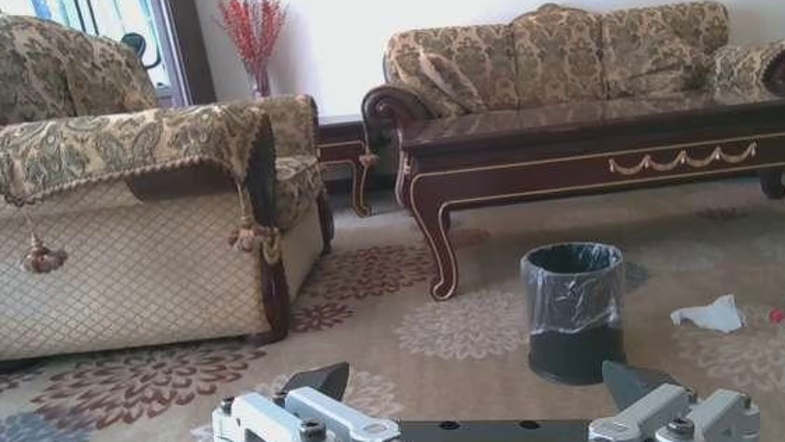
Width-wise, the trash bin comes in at 0.20 m.
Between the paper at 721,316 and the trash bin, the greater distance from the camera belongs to the paper.
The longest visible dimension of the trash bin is 0.33 m.
